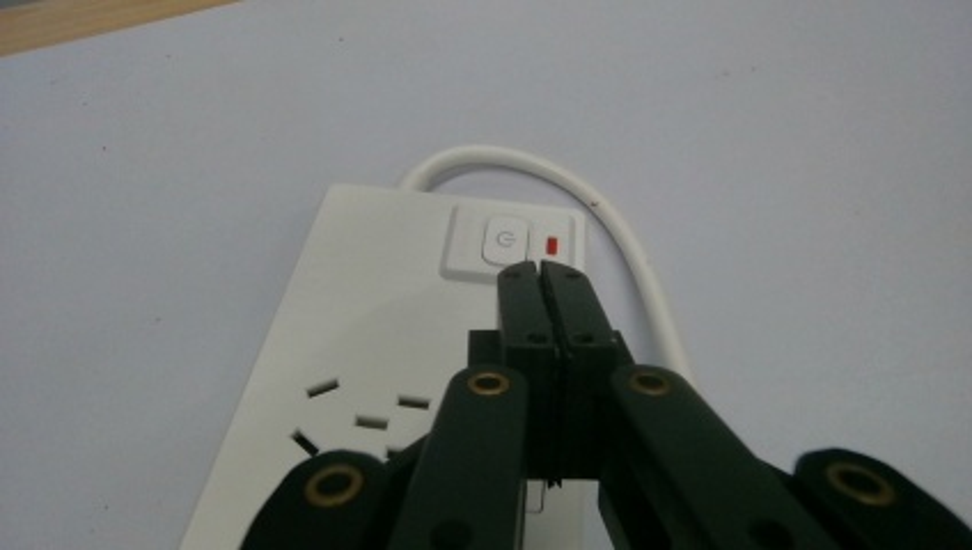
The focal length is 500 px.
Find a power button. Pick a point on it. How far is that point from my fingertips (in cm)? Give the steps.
Where the fingertips would meet: pixel (528, 308), depth: about 11.4 cm
Power button: pixel (507, 230), depth: about 15.1 cm
Ahead = object depth - fingertip depth = 15.1 - 11.4 = 3.7 cm
Right of the fingertips: about -0.3 cm
Down from the fingertips: about -2.1 cm
Total distance = sqrt(ahead^2 + right^2 + down^2) = sqrt(3.7^2 + (-0.3)^2 + (-2.1)^2) = 4.3 cm
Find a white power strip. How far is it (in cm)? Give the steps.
Location: (390, 296)
Edges: (199, 499), (483, 199)
Size in the image = sqrt((483 - 199)^2 + (499 - 199)^2) = 413 px
Actual size: about 10.9 cm
Depth = focal length * actual size / size in the image = 500 * 10.9 / 413 = 13.2 cm
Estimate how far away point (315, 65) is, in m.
0.240
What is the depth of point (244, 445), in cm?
11.7
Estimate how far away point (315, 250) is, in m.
0.149
